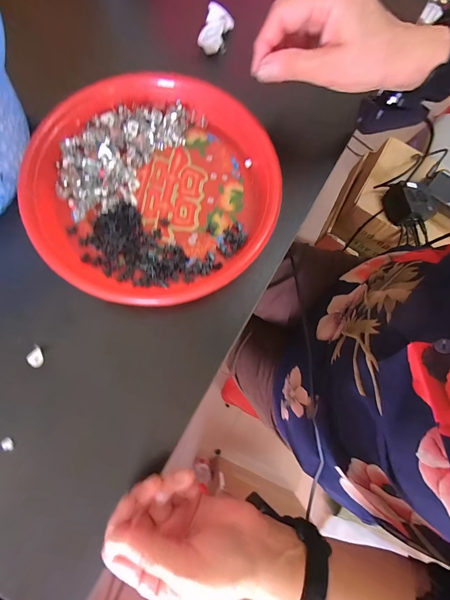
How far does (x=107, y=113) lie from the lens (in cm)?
28.8

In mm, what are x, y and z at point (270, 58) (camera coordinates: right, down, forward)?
(39, -206, 230)

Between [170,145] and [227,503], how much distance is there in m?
0.356

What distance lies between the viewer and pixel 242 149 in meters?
0.297

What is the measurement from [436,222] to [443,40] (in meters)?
0.550

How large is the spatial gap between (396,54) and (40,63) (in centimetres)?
47.5

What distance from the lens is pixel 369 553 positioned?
0.259 meters

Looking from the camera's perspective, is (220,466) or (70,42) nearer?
(70,42)

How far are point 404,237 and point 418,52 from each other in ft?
1.416

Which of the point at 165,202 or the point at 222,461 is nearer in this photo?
the point at 165,202

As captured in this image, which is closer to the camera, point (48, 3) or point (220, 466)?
point (48, 3)

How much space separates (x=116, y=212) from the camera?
0.882ft

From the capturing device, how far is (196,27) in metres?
0.533

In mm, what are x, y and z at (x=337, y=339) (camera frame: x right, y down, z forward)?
(132, 47, 315)

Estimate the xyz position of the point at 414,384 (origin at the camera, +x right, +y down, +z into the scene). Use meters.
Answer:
(0.154, 0.068, 0.218)

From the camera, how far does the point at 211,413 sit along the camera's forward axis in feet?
3.428

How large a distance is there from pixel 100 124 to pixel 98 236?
0.130m

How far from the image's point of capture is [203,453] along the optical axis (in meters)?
0.919

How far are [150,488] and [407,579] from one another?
9.80 inches

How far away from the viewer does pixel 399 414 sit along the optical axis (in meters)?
0.228

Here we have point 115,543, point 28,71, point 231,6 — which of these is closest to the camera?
point 115,543

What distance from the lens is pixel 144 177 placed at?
0.284 meters

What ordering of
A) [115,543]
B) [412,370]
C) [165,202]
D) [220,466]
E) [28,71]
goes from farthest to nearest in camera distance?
[220,466], [28,71], [165,202], [412,370], [115,543]
